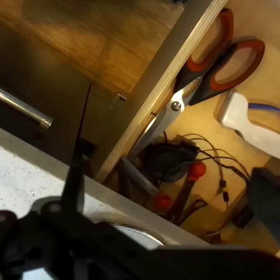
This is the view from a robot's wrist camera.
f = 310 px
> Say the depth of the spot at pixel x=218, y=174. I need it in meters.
It's roughly 0.456 meters from the lens.
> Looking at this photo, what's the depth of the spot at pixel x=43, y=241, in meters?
0.108 meters.
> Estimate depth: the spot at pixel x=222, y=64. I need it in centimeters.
Its depth is about 39.7 centimeters.
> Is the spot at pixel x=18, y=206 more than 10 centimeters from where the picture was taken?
yep
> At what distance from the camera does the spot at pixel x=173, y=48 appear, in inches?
Somewhere near 12.9 inches.
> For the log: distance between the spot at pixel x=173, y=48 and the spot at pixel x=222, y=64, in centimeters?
They're about 9.6 centimeters apart.
